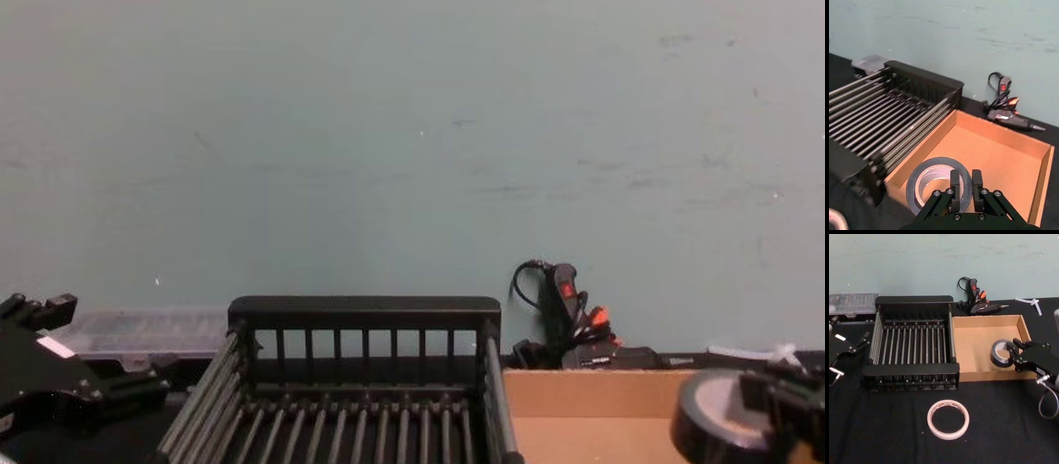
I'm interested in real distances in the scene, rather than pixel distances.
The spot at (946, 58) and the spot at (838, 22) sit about 426 millimetres from each other.
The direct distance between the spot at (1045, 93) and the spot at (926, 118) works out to 261 millimetres.
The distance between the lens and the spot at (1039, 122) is 428 millimetres.
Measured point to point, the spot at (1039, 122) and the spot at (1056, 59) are 149 millimetres apart.
